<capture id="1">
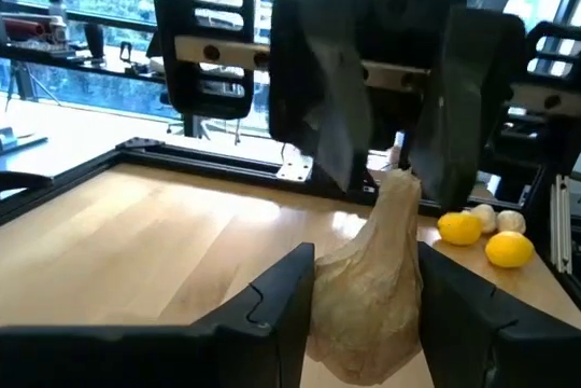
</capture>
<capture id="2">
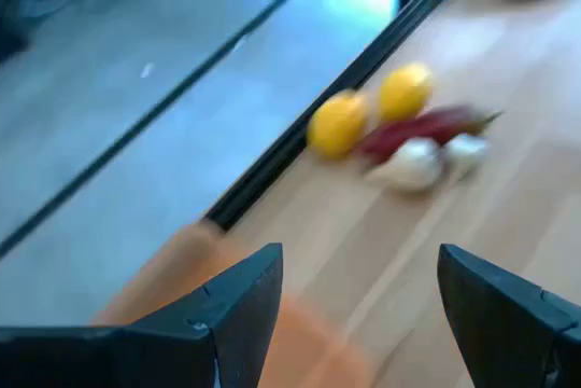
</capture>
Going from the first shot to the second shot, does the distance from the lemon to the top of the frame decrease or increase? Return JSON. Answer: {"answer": "decrease"}
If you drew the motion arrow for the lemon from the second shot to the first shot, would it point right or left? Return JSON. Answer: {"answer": "right"}
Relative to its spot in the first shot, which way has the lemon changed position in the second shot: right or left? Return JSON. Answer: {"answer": "left"}
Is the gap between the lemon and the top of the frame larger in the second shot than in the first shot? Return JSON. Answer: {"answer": "no"}
